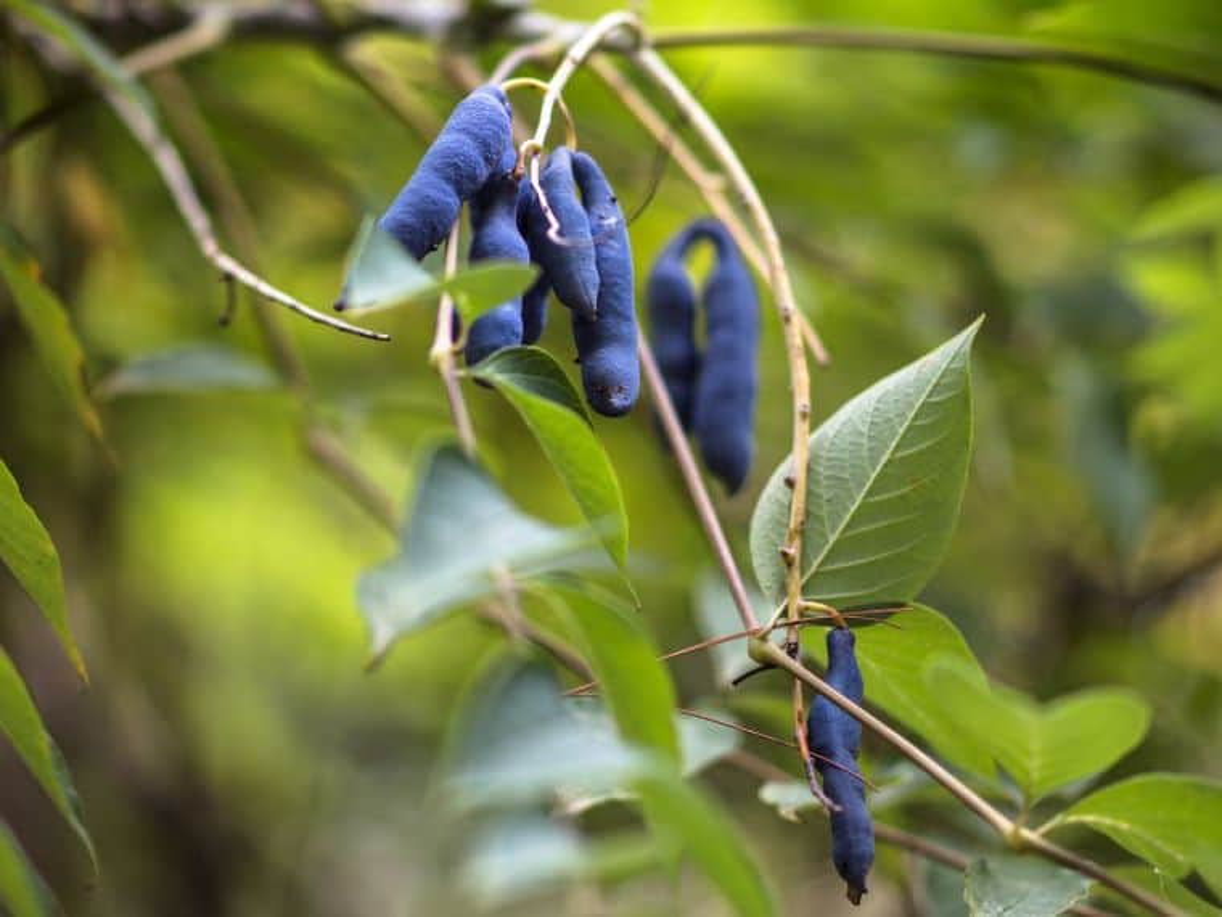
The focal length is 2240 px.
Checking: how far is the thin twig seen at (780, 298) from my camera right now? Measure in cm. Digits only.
65.8
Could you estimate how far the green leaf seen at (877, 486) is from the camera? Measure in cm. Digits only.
63.8
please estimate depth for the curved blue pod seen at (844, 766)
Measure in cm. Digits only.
59.5
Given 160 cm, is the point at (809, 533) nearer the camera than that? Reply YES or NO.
YES.
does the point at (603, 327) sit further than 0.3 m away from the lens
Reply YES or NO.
YES.
